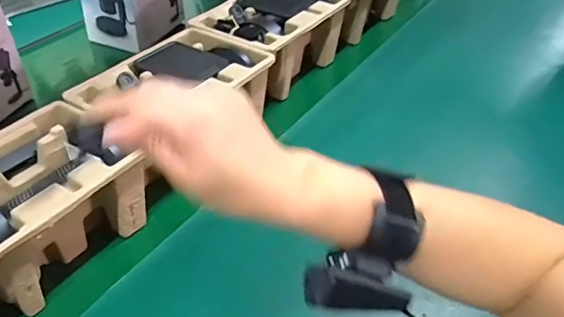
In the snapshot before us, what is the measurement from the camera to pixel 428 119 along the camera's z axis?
88.1 centimetres

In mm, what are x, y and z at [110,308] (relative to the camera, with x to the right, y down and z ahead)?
(-156, 137, 433)

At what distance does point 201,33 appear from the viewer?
2.217 ft

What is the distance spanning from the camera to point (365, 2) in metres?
0.855

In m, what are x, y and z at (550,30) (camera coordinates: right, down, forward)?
(0.466, -0.222, 0.947)

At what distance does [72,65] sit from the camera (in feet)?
5.083

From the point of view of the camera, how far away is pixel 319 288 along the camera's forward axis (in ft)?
1.067

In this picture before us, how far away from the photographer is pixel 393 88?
852 millimetres

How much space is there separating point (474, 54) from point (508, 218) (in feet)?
2.061

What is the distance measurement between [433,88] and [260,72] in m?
0.377

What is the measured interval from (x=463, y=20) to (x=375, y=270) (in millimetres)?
694

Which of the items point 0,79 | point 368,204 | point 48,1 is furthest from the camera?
point 48,1

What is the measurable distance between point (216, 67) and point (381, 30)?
0.495 metres

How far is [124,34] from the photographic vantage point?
0.840 m

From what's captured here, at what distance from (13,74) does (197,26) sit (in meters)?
0.273

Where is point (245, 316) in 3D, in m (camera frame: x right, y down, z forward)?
(-0.034, 0.147, 0.454)

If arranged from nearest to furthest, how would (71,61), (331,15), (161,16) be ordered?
1. (331,15)
2. (161,16)
3. (71,61)

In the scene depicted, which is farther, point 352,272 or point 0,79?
point 0,79

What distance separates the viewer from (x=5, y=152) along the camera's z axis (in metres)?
0.479

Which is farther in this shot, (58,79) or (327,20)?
(58,79)

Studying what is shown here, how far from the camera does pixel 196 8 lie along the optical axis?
3.696 ft

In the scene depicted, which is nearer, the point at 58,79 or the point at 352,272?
the point at 352,272

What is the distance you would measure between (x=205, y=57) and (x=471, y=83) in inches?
19.80
